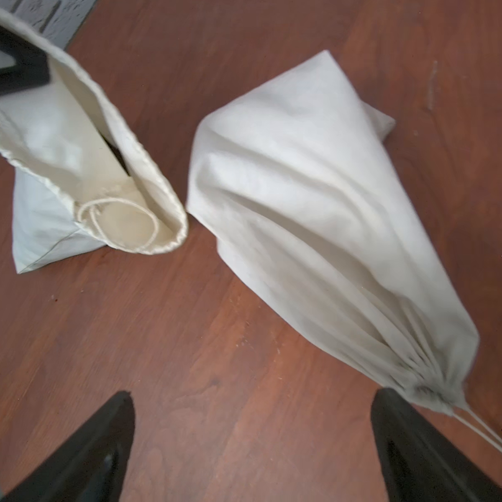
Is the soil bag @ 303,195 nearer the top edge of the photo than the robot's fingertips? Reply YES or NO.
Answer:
YES.
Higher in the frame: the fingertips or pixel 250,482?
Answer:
The fingertips are higher in the frame.
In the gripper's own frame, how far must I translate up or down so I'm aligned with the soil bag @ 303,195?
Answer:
It's 34 millimeters up.
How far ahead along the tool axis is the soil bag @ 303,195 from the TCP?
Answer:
The soil bag @ 303,195 is 116 millimeters ahead.
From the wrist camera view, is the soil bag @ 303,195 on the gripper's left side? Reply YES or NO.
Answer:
NO
